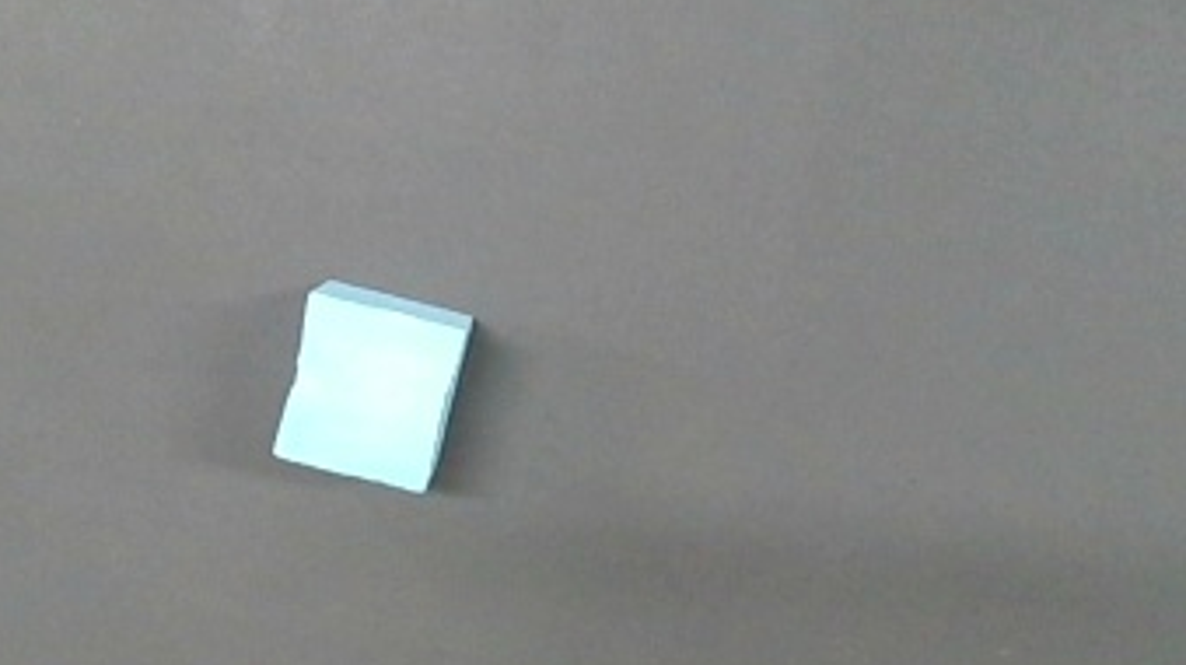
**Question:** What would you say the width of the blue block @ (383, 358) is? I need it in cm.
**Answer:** Approx. 5.5 cm.

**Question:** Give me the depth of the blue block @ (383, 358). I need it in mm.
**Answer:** Approx. 480 mm.

